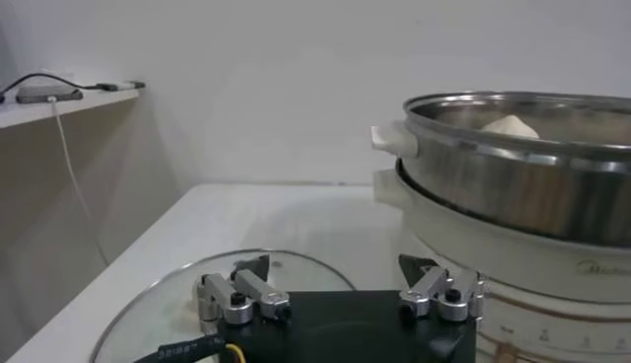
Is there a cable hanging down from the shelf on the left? Yes, a thin white cable hangs down from the shelf.
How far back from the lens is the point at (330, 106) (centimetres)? 65.2
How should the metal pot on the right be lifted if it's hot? By its handles, with oven mitts
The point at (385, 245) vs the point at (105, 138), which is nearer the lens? point at (385, 245)
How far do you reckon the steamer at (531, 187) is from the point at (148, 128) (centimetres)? 70.7
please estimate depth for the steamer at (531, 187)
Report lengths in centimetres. 23.1
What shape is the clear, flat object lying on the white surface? Round
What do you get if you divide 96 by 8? Dividing 96 by 8 gives 12.
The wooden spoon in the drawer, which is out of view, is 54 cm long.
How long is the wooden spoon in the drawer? 54 cm
